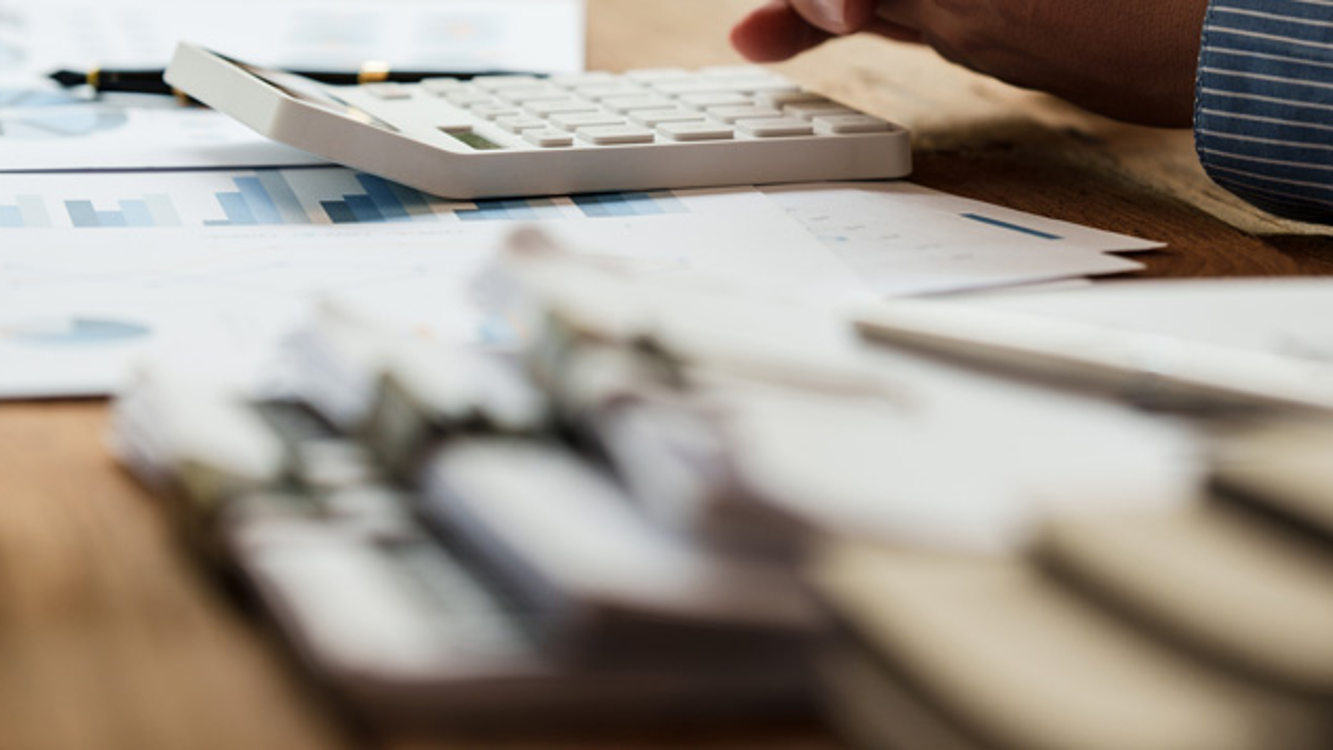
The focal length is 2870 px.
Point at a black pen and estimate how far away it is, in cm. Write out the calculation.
Location: (163, 87)
Opposite edges: (53, 79), (501, 70)
Apparent size = sqrt((501 - 53)^2 + (79 - 70)^2) = 448 px
Real size ≈ 13.5 cm
Distance from the camera = focal length * real size / apparent size = 2870 * 13.5 / 448 = 86.5 cm
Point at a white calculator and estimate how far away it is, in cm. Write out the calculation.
Location: (556, 125)
Opposite edges: (163, 75), (905, 144)
Apparent size = sqrt((905 - 163)^2 + (144 - 75)^2) = 745 px
Real size ≈ 20.1 cm
Distance from the camera = focal length * real size / apparent size = 2870 * 20.1 / 745 = 77.4 cm
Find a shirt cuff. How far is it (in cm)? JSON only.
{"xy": [1319, 62], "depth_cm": 74.9}
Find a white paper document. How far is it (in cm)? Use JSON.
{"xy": [417, 252], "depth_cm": 69.5}
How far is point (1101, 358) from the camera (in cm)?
53.8
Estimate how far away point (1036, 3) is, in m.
0.807
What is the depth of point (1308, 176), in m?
0.748
